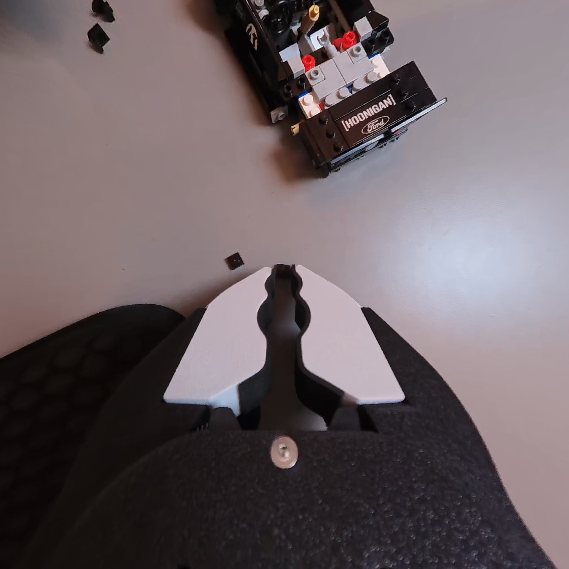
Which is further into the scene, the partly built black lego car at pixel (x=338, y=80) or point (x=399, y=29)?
Farther: point (x=399, y=29)
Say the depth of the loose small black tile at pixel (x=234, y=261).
Roughly 148 mm from the viewpoint.
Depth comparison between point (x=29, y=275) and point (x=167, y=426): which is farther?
Point (x=29, y=275) lies farther out.
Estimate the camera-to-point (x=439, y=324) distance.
Somewhere near 142 mm.
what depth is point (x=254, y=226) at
Maybe 149 mm.
